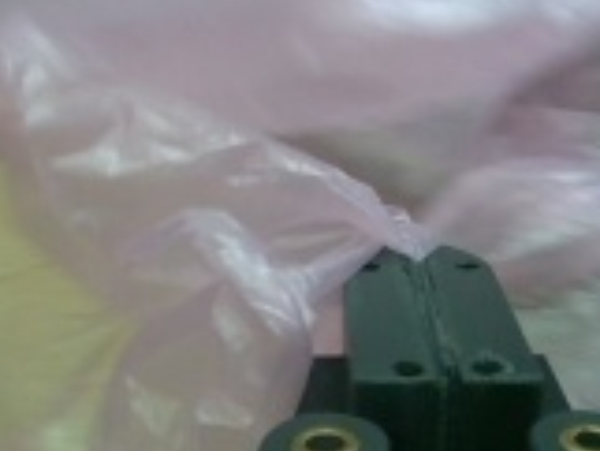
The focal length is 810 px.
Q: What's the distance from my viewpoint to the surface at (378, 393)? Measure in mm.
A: approx. 76mm
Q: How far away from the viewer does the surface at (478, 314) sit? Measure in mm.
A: approx. 87mm
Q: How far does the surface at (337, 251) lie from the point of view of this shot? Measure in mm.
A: approx. 113mm
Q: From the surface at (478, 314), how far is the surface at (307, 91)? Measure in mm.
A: approx. 58mm
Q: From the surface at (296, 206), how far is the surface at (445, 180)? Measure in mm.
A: approx. 27mm
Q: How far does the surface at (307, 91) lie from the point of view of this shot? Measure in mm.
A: approx. 132mm
